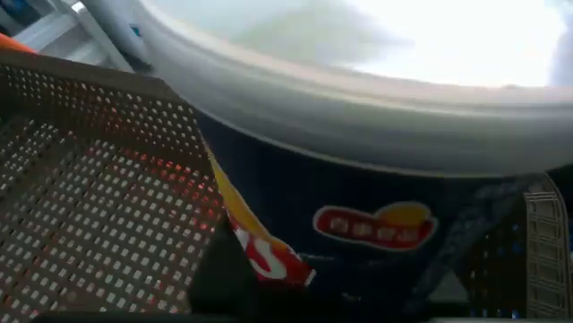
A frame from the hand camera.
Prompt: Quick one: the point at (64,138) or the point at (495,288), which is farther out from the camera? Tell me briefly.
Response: Farther: the point at (64,138)

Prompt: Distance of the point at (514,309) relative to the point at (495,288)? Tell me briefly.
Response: Straight line: 2.0 cm.

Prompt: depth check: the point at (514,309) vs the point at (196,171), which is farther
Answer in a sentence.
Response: That's the point at (196,171).

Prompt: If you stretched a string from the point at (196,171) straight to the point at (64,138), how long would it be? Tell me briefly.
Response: Looks like 17.3 cm.

